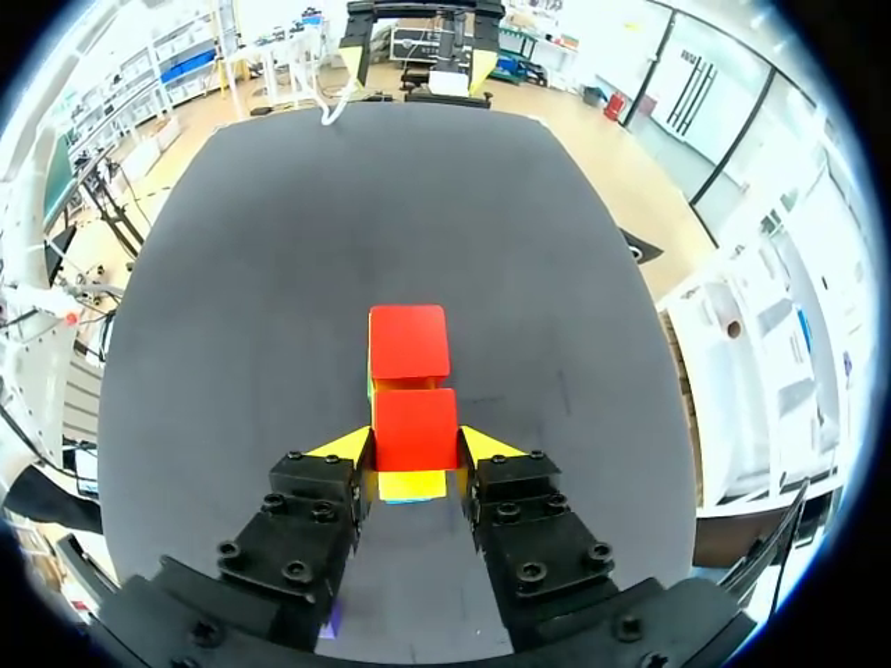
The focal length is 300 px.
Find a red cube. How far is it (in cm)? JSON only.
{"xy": [415, 420], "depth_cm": 10.0}
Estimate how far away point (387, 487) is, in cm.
11.7
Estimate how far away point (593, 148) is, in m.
2.050
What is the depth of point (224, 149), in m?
0.347
